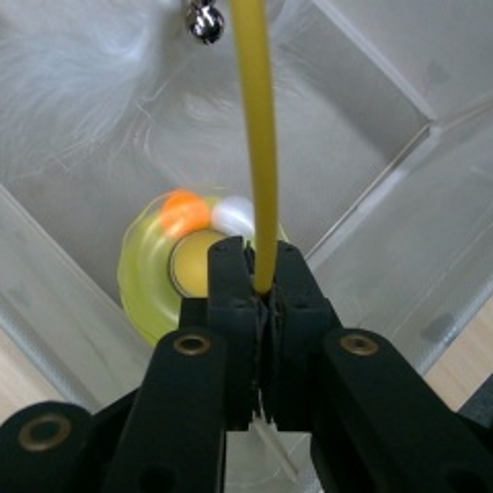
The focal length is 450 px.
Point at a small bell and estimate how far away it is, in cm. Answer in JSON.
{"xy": [204, 21], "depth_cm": 32.9}
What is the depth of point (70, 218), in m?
0.32
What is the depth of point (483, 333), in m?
0.34
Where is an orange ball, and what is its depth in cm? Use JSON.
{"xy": [185, 210], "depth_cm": 17.7}
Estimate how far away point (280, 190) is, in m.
0.33
